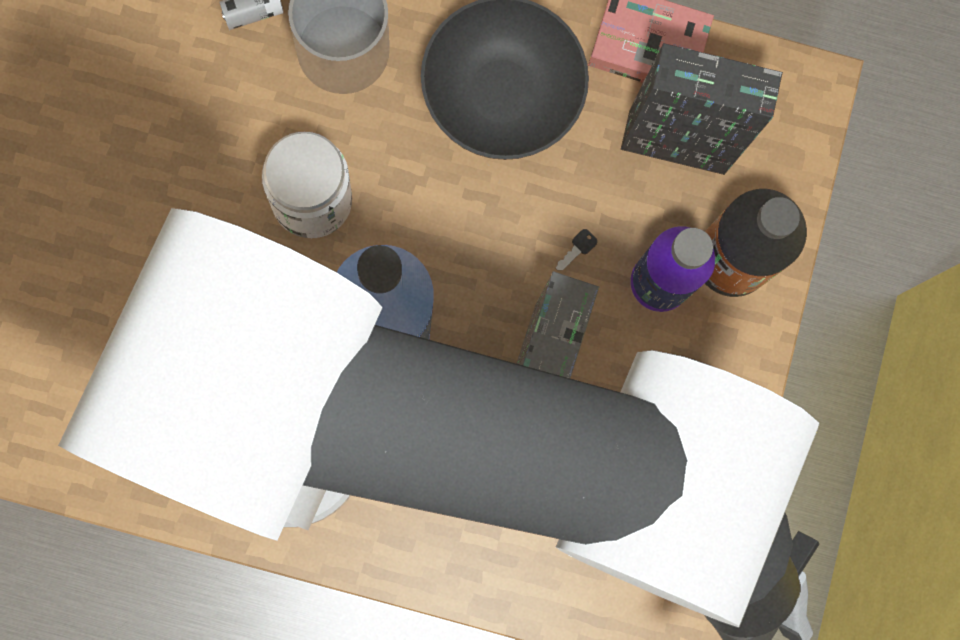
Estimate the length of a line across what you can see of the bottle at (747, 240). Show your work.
Real size ~ 6.6 cm
Edge pixels: (720, 214), (779, 272)
Apparent size = sqrt((779 - 720)**2 + (272 - 214)**2) = 83 px
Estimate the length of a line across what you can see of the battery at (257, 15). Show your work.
Real size ~ 4.8 cm
Edge pixels: (222, 15), (278, 15)
Apparent size = 278 - 222 = 56 px
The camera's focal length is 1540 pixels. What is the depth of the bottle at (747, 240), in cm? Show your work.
Distance from the camera = focal length * real size / apparent size = 1540 * 6.6 / 83 = 122.5 cm
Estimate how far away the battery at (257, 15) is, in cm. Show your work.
Distance from the camera = focal length * real size / apparent size = 1540 * 4.8 / 56 = 132.0 cm
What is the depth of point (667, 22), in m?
1.349
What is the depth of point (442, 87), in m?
1.344
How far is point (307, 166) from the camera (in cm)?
123.4
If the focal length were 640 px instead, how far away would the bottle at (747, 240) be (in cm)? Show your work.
Distance from the camera = focal length * real size / apparent size = 640 * 6.6 / 83 = 50.9 cm
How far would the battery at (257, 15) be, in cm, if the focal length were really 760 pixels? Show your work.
Distance from the camera = focal length * real size / apparent size = 760 * 4.8 / 56 = 65.1 cm
